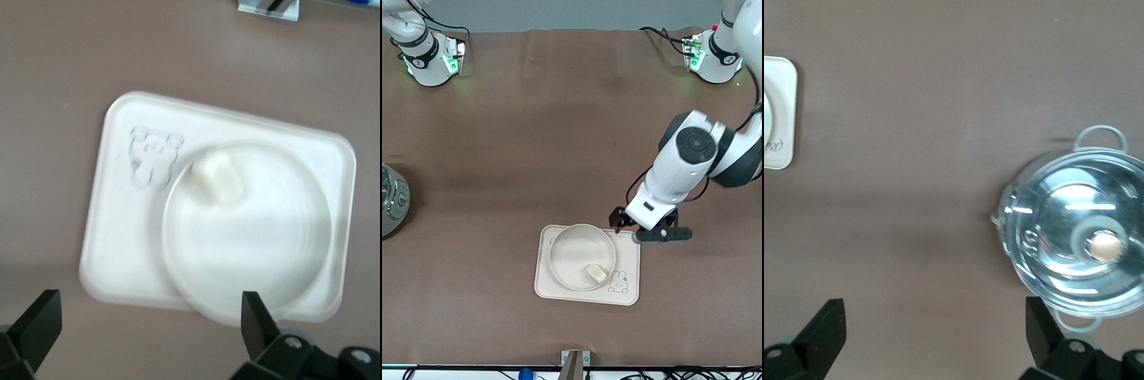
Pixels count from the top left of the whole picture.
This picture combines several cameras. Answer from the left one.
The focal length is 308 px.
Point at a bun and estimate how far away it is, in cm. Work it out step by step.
Position in the image: (217, 176)
Edge pixels: (205, 190), (235, 168)
Size in pixels = √((235 − 205)² + (190 − 168)²) = 37 px
Physical size ≈ 3.8 cm
Distance from the camera = focal length × physical size / size in pixels = 308 × 3.8 / 37 = 31.6 cm
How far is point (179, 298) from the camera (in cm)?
34.2
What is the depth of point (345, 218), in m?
0.381
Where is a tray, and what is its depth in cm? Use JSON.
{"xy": [123, 237], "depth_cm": 33.2}
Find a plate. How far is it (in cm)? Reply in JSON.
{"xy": [256, 246], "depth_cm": 35.9}
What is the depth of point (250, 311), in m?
0.132
